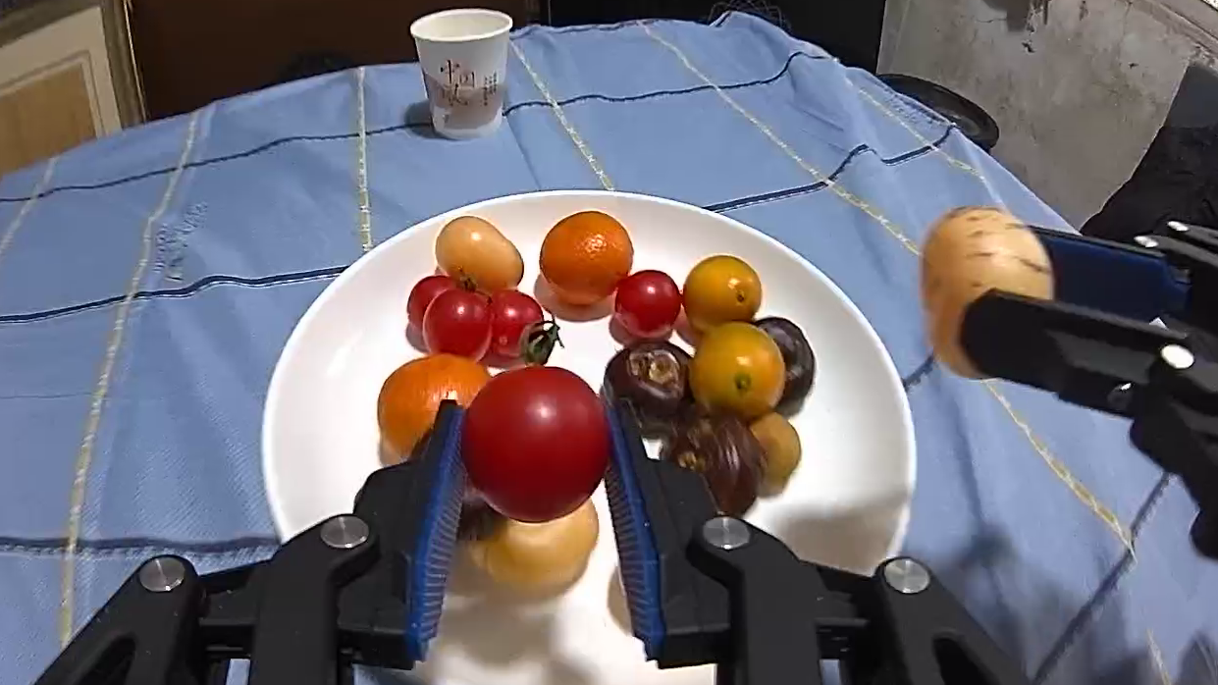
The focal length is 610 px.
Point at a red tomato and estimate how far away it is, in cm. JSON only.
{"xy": [538, 446], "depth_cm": 10.3}
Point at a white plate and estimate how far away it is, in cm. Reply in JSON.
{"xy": [559, 662], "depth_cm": 16.3}
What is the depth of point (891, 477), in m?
0.189
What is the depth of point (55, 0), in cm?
83.6
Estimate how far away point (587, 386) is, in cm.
11.4
